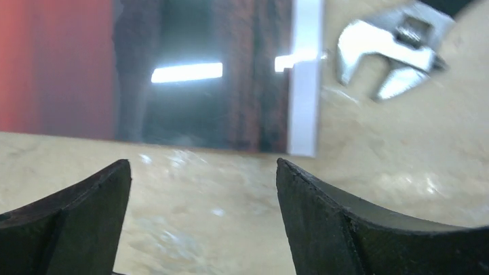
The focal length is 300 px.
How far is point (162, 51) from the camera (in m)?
0.217
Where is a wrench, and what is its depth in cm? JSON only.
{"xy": [401, 32], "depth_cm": 16.5}
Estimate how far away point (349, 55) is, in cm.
17.3
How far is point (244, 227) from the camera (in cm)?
21.9
